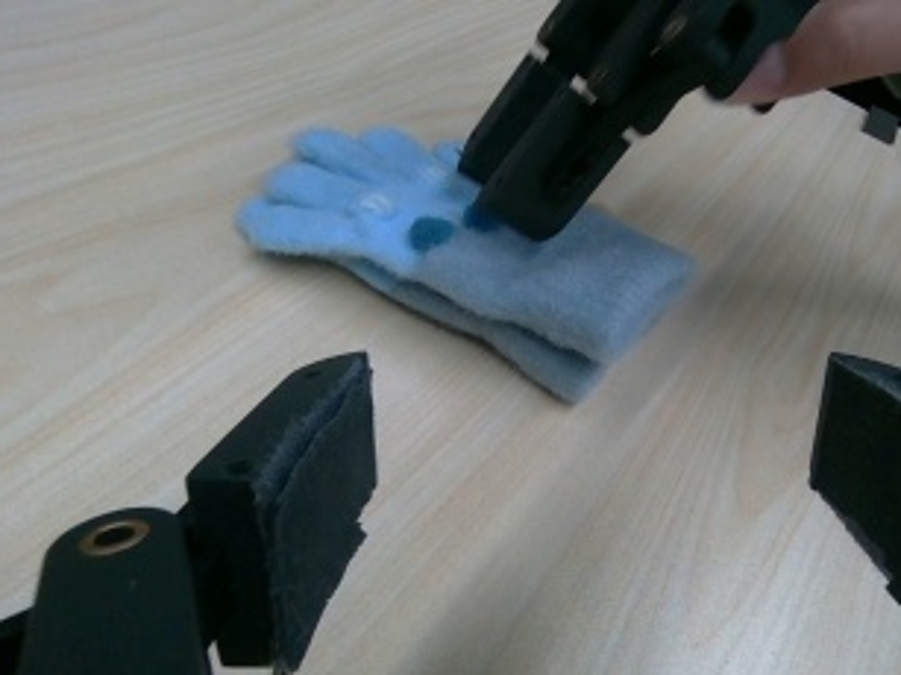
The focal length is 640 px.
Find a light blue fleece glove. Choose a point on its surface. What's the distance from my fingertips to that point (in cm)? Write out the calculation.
Where the fingertips would meet: at (594, 394), depth ≈ 11.4 cm
Light blue fleece glove: at (559, 300), depth ≈ 17.7 cm
Ahead = object depth - fingertip depth = 17.7 - 11.4 = 6.3 cm
Right of the fingertips ≈ -0.4 cm
Down from the fingertips ≈ -2.2 cm
Total distance = √(ahead² + right² + down²) = √(6.3² + (-0.4)² + (-2.2)²) = 6.7 cm
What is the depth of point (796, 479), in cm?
19.1
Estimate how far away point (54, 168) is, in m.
0.195
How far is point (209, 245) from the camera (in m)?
0.192
